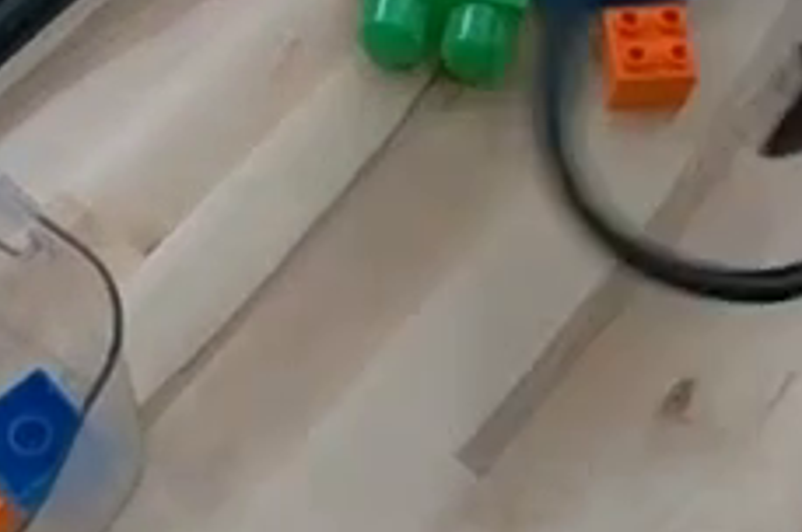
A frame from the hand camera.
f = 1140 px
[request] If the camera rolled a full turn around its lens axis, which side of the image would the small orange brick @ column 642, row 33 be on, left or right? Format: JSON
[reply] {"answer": "right"}
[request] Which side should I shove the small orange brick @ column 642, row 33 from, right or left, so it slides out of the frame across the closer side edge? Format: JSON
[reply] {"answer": "left"}
